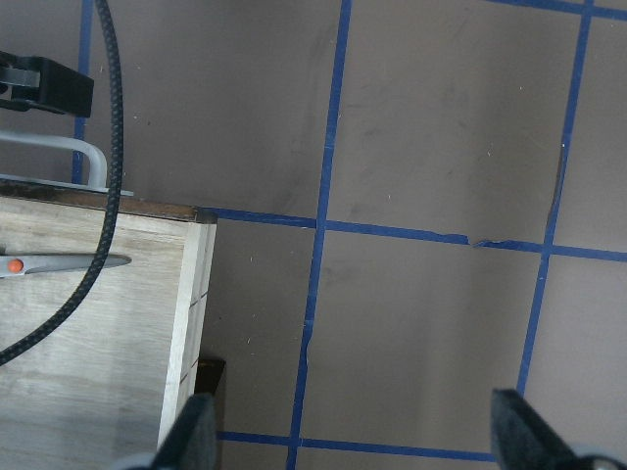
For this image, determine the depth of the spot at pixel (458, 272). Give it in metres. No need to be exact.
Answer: Somewhere near 0.47 m.
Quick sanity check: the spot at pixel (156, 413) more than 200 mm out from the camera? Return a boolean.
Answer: True
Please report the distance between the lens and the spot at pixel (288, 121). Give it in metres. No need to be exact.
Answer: Depth: 0.44 m.
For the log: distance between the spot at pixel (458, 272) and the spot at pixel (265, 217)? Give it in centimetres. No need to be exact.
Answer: Close to 21 cm.
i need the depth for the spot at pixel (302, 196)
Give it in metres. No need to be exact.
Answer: Its depth is about 0.45 m.
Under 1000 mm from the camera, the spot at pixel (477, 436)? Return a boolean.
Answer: True
